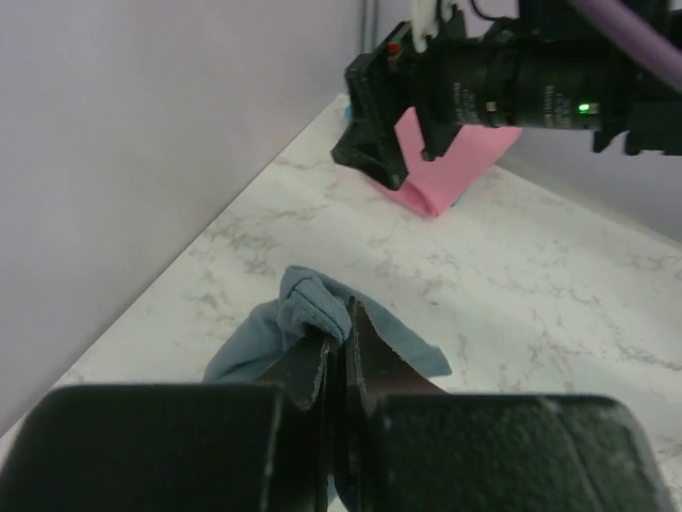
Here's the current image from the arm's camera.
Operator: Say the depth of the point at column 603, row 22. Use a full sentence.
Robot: Relative to the camera, the point at column 603, row 22 sits at a depth of 18.6 centimetres.
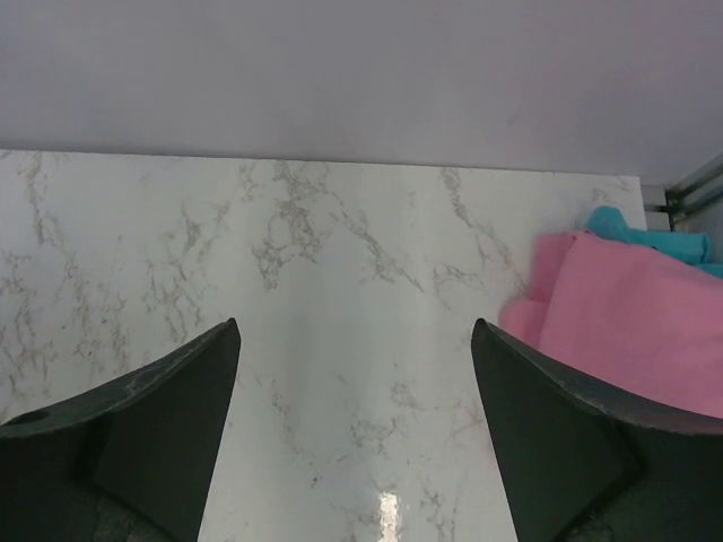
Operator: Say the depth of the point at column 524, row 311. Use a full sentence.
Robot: Relative to the camera, the point at column 524, row 311 sits at a depth of 38.7 centimetres.
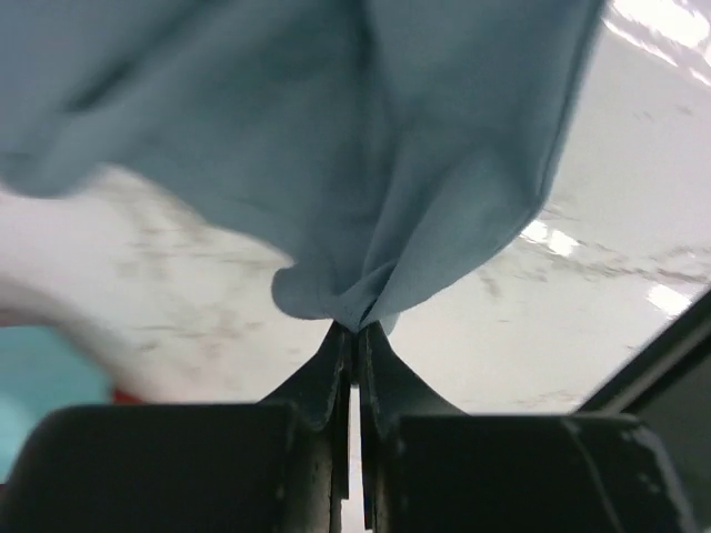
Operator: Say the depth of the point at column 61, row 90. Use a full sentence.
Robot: Relative to the camera, the point at column 61, row 90 sits at a depth of 22.0 centimetres.
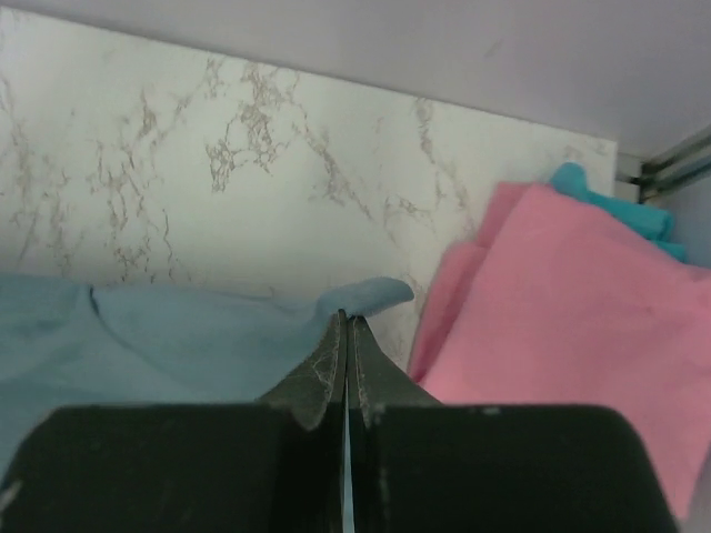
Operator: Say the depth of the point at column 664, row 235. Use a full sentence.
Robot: Relative to the camera, the point at column 664, row 235 sits at a depth of 42.2 centimetres.
